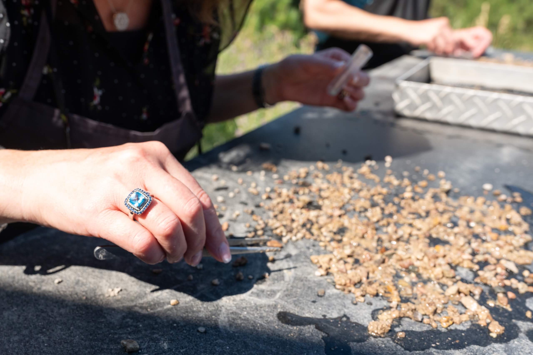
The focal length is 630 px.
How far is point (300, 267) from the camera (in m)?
0.49
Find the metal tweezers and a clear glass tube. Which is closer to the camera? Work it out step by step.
Metal tweezers: pixel (233, 243), depth ≈ 49.6 cm
Clear glass tube: pixel (350, 69), depth ≈ 69.5 cm
Compare the depths: 49.6 < 69.5
Answer: metal tweezers
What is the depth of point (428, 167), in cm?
64.1
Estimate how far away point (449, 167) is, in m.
0.64
